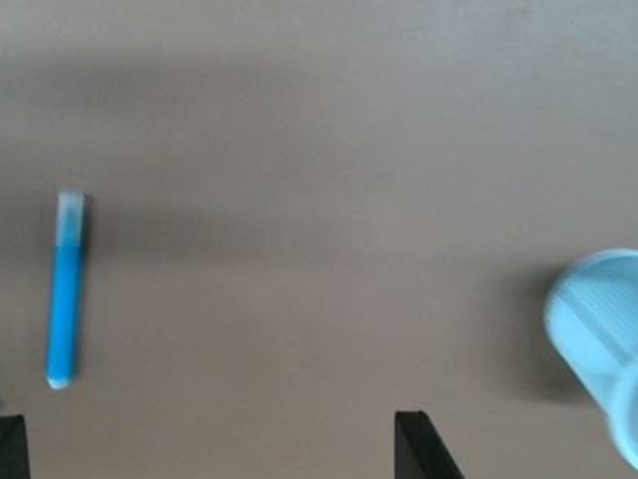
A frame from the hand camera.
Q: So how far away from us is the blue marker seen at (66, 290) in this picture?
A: Approximately 15.1 inches.
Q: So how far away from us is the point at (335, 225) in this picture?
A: Approximately 15.0 inches.
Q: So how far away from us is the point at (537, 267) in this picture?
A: Approximately 15.3 inches.
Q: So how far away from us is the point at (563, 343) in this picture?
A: Approximately 14.5 inches.
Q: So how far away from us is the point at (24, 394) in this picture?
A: Approximately 16.4 inches.
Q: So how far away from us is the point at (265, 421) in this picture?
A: Approximately 16.7 inches.
